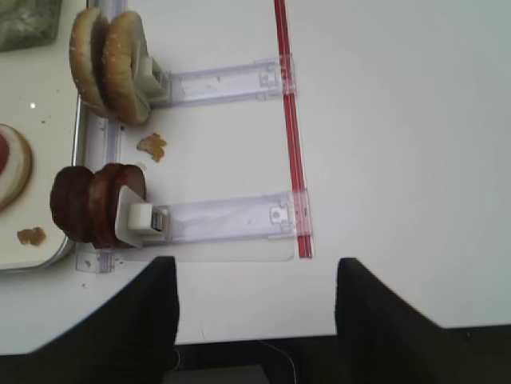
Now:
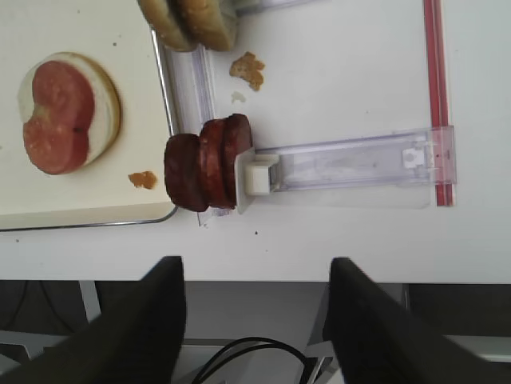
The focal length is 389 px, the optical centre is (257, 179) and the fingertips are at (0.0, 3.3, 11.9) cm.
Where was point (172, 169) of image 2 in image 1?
[60, 185]
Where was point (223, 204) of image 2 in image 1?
[105, 238]
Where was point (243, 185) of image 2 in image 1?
[125, 216]
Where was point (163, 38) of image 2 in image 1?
[83, 92]
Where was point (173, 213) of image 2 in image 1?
[52, 260]
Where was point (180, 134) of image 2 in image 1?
[77, 166]
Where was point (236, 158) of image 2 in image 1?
[122, 188]
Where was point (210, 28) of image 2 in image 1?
[122, 90]
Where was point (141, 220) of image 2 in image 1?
[17, 267]
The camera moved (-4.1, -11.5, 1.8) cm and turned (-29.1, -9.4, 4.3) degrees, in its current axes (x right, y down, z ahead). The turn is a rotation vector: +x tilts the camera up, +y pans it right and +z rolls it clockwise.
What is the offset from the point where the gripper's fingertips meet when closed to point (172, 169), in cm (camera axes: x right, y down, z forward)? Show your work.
Match in image 1: (60, 185)
Lens distortion: small
With the camera's turn undone = (60, 185) rotated by (29.1, 9.4, -4.3) degrees = (111, -8)
Shift in y = -8 - 169 = -177 px
Pixels from centre = -8 - 179 = -187 px
Depth = (focal length * move down - pixels from centre * move ahead) / shift = (389 * (-11.5) - (-187) * 1.8) / (-177) = (-4473.5 - (-336.6)) / (-177) = -4136.9 / (-177) = 23.4 cm
Right of the camera = (x - centre x) * depth / focal length = (172 - 257) * 23.4 / 389 = -5.1 cm
Down from the camera = (y - centre y) * depth / focal length = (169 - 179) * 23.4 / 389 = -0.6 cm
Offset = (right, down, depth) - fingertips = (-5.1, -0.6, 23.4) - (0.0, 3.3, 11.9) = (-5.1, -3.9, 11.5) cm
Between the fingers? no
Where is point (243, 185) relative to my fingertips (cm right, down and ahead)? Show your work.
Match in image 1: (125, 216)
Lens distortion: small
With the camera's turn undone = (125, 216) rotated by (29.1, 9.4, -4.3) degrees = (182, 19)
Shift in y = 19 - 185 = -166 px
Pixels from centre = 19 - 179 = -160 px
Depth = (focal length * move down - pixels from centre * move ahead) / shift = (389 * (-11.5) - (-160) * 1.8) / (-166) = (-4473.5 - (-288)) / (-166) = -4185.5 / (-166) = 25.2 cm
Right of the camera = (x - centre x) * depth / focal length = (243 - 257) * 25.2 / 389 = -0.9 cm
Down from the camera = (y - centre y) * depth / focal length = (185 - 179) * 25.2 / 389 = 0.4 cm
Offset = (right, down, depth) - fingertips = (-0.9, 0.4, 25.2) - (0.0, 3.3, 11.9) = (-0.9, -2.9, 13.3) cm
Between the fingers? no
